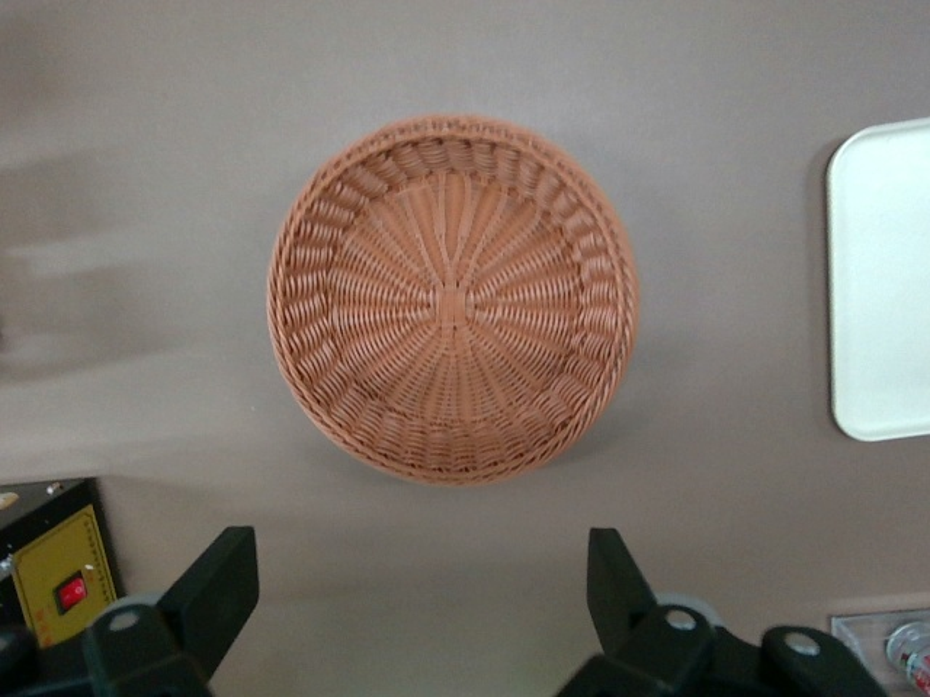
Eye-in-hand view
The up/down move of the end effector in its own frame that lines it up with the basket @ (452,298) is 1.9 inches up.
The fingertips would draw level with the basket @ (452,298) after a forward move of 13.2 inches.
